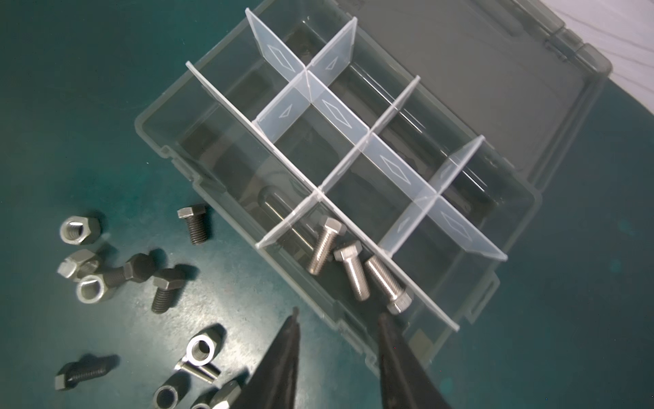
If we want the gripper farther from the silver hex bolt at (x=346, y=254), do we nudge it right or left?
left
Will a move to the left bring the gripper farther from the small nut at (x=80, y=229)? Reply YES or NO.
NO.
